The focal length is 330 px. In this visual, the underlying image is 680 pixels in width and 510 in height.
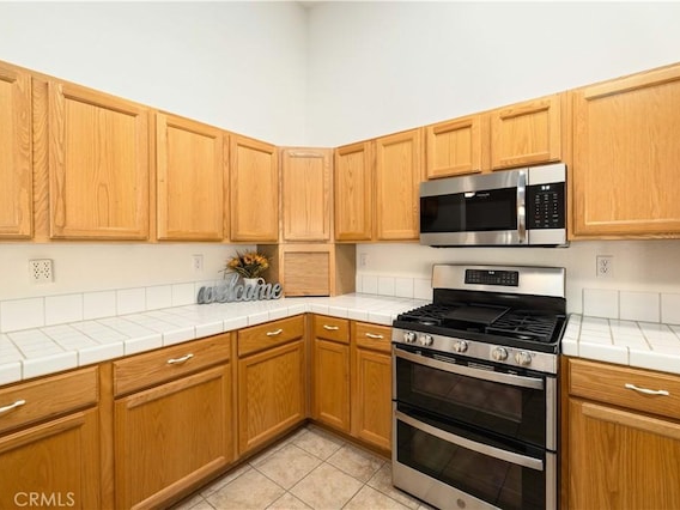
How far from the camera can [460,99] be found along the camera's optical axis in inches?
90.4

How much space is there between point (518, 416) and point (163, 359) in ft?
5.42

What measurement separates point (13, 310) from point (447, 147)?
98.1 inches

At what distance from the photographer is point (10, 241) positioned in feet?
4.57

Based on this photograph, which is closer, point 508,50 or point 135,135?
point 135,135

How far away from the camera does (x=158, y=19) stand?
7.03 ft

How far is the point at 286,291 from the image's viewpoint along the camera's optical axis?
2.57 m

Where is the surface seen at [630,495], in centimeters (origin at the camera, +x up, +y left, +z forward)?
(-93, -113, 125)

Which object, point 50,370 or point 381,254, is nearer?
point 50,370

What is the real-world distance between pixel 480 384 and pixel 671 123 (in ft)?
4.65

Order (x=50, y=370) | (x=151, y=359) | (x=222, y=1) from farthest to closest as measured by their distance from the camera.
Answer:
(x=222, y=1), (x=151, y=359), (x=50, y=370)

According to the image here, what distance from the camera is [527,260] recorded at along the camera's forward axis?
203 centimetres

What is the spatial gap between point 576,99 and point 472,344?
4.26 ft

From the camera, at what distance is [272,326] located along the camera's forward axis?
2.08m

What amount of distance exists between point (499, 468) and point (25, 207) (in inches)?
94.1

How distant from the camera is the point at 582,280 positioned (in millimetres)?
1857

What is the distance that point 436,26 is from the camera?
2.40 m

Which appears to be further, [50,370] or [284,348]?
[284,348]

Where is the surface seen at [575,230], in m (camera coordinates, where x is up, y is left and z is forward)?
(0.12, -1.18, 1.62)

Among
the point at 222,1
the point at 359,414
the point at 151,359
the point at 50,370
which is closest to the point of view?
the point at 50,370

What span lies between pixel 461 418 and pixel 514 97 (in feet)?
6.37

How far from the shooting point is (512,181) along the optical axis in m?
1.74

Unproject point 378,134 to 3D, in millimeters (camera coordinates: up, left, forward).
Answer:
(1002, -326, 2709)
